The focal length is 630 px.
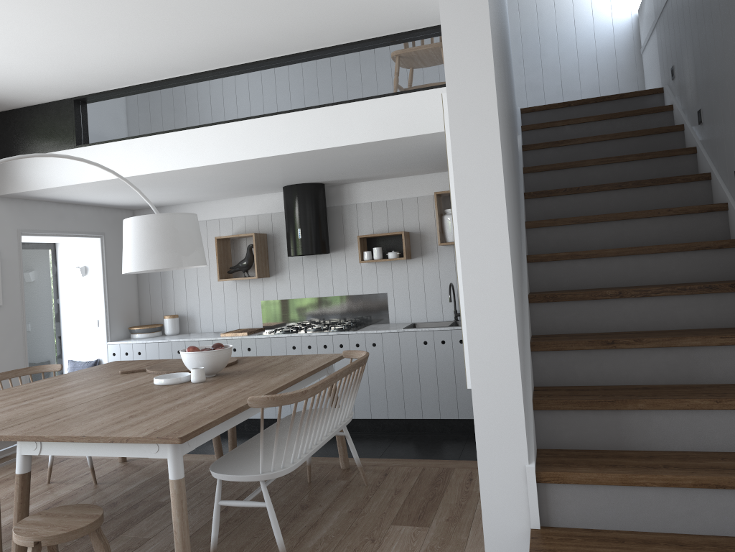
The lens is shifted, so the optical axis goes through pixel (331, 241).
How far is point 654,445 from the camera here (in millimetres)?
2355

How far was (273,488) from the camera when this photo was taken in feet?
12.9

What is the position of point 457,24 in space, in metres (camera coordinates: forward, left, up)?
(2.32, -0.46, 0.80)

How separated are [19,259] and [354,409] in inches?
127

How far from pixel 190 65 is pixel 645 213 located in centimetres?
312

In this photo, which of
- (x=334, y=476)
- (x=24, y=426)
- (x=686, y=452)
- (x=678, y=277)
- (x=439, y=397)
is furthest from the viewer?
(x=439, y=397)

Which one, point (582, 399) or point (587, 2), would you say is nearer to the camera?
point (582, 399)

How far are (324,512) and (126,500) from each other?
1.31 m

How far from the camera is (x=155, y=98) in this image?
193 inches

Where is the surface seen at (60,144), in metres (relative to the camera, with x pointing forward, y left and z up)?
(5.08, 2.17, 0.78)

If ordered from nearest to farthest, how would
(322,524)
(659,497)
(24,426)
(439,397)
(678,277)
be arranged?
(659,497)
(24,426)
(678,277)
(322,524)
(439,397)

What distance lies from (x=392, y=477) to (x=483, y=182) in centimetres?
238

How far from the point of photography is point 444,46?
233 centimetres

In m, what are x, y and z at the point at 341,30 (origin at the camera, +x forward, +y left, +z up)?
(4.08, -0.06, 1.36)

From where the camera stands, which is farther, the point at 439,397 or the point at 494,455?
the point at 439,397

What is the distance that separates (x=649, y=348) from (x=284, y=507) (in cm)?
215

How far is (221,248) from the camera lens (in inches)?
256

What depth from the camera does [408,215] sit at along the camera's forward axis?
609cm

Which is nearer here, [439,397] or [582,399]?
[582,399]

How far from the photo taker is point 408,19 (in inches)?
157

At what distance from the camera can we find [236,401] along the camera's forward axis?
9.64 feet

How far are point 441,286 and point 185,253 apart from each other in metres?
3.23

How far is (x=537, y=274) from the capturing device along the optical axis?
129 inches
